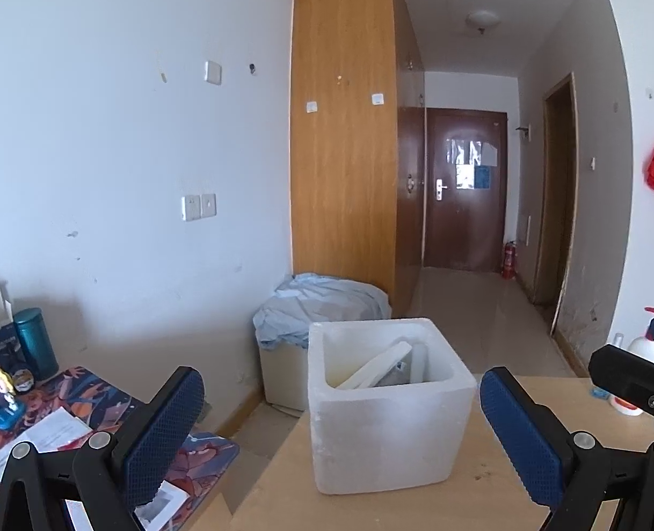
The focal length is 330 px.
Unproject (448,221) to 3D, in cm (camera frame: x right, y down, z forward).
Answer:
(148.5, -54.7, 386.1)

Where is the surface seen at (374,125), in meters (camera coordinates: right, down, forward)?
(0.235, -0.712, 1.561)

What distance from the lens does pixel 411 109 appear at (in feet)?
6.85

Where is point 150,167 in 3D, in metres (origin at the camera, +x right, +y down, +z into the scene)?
(-0.542, -0.300, 0.878)

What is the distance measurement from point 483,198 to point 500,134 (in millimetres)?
842

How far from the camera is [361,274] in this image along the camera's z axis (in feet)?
5.85

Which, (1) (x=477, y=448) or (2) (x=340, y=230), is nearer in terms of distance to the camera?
(1) (x=477, y=448)

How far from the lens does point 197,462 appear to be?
37.2 centimetres

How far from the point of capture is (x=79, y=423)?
0.39m

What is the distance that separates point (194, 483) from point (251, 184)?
4.188 ft

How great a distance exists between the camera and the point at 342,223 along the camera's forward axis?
1.75 metres

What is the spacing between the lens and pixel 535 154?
2762mm

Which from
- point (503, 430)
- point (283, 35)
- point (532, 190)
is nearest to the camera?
point (503, 430)

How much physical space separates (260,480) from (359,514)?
134 mm

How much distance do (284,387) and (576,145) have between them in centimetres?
244.3

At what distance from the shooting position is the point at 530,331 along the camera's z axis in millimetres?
2244

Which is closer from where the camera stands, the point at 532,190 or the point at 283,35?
the point at 283,35

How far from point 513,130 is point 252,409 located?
3.96 metres

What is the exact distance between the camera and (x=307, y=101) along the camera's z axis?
64.29 inches

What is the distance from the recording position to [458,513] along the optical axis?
0.930 ft

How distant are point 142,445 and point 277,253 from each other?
166.2cm

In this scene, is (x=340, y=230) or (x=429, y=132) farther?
(x=429, y=132)

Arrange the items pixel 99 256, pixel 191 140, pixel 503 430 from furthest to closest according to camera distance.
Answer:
pixel 191 140 > pixel 99 256 > pixel 503 430
